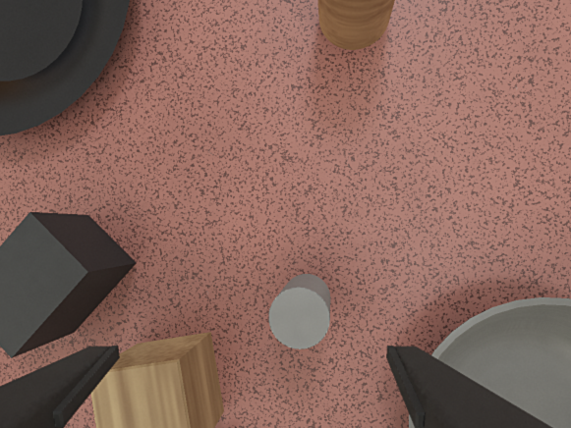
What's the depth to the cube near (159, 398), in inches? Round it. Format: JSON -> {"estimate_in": 6}
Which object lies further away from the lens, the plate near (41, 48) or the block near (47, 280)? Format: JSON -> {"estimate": "plate"}
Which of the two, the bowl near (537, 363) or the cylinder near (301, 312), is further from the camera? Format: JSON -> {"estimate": "bowl"}
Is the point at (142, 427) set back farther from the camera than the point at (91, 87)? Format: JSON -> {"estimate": false}
